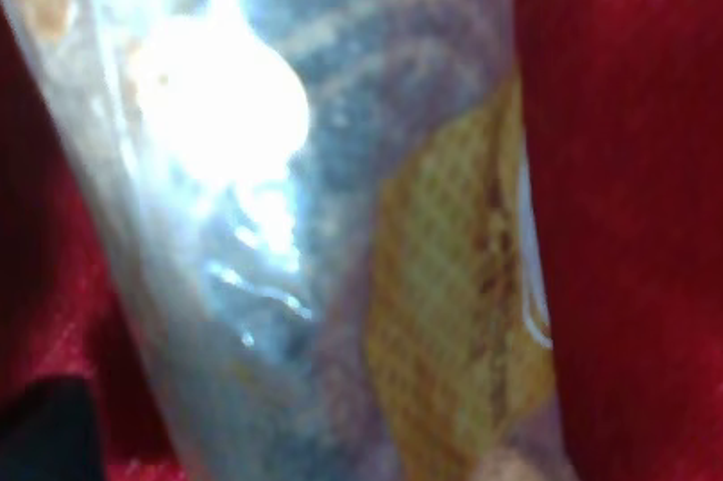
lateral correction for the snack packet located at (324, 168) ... left
